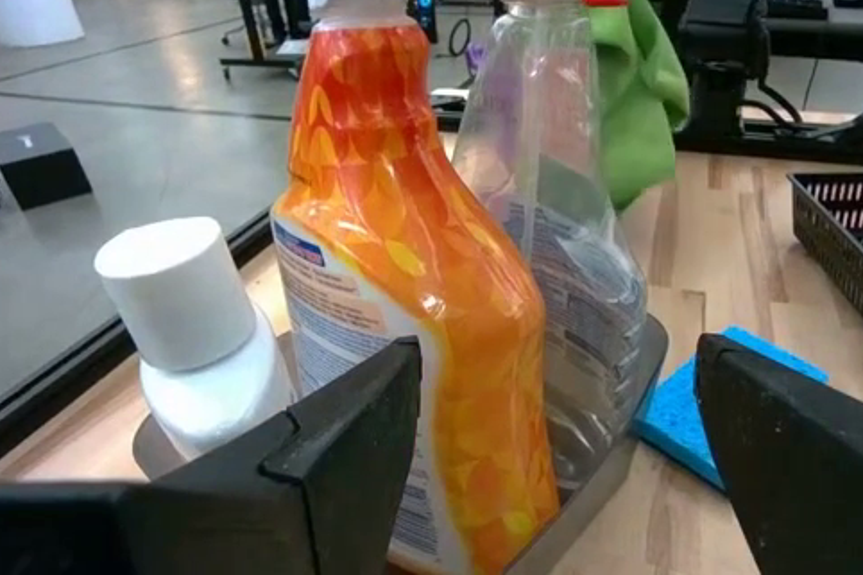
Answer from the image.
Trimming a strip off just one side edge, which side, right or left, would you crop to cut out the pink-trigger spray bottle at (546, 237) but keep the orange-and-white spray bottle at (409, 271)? Right.
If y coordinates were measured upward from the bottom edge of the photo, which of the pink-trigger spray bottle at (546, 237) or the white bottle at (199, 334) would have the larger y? The pink-trigger spray bottle.
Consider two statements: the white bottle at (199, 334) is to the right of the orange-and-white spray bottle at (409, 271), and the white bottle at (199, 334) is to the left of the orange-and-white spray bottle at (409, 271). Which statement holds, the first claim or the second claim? The second claim.
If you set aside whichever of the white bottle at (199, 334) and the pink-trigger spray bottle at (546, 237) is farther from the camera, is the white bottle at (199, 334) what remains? Yes.
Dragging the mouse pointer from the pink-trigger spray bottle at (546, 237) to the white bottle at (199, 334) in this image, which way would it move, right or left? Left.
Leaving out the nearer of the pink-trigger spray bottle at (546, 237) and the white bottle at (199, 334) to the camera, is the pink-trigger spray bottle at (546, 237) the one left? Yes.
